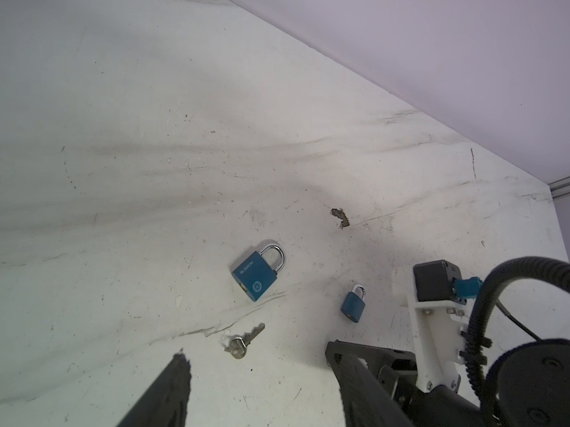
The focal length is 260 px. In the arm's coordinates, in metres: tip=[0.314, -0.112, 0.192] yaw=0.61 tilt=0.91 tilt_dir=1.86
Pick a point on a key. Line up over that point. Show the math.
Key: pixel (238, 344)
Going straight down, the gripper lands at: (196, 350)
Offset right in the picture ~ 0.040 m
Offset up in the picture ~ 0.005 m
Picture right, in the arm's axes = (cos(yaw), sin(yaw)) = (cos(0.61), sin(0.61)) = (0.820, 0.573)
Picture up, in the arm's axes = (-sin(yaw), cos(yaw)) = (-0.573, 0.820)
Move = offset right * picture right + offset up * picture up = 0.040 * (0.820, 0.573) + 0.005 * (-0.573, 0.820) = (0.030, 0.027) m
New position = tip + move = (0.314, -0.112) + (0.030, 0.027) = (0.344, -0.085) m
Distance to move = sqrt(0.030**2 + 0.027**2) = 0.040 m
Lined up already (within 0.02 m)? 0.040 >= 0.02, so no
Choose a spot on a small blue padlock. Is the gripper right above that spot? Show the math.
Small blue padlock: pixel (353, 306)
Going straight down, the gripper lands at: (196, 350)
Offset right in the picture ~ 0.177 m
Offset up in the picture ~ 0.041 m
Picture right, in the arm's axes = (cos(yaw), sin(yaw)) = (cos(0.61), sin(0.61)) = (0.820, 0.573)
Picture up, in the arm's axes = (-sin(yaw), cos(yaw)) = (-0.573, 0.820)
Move = offset right * picture right + offset up * picture up = 0.177 * (0.820, 0.573) + 0.041 * (-0.573, 0.820) = (0.122, 0.135) m
New position = tip + move = (0.314, -0.112) + (0.122, 0.135) = (0.436, 0.023) m
Distance to move = sqrt(0.122**2 + 0.135**2) = 0.182 m
Lined up (within 0.02 m)? 0.182 >= 0.02, so no
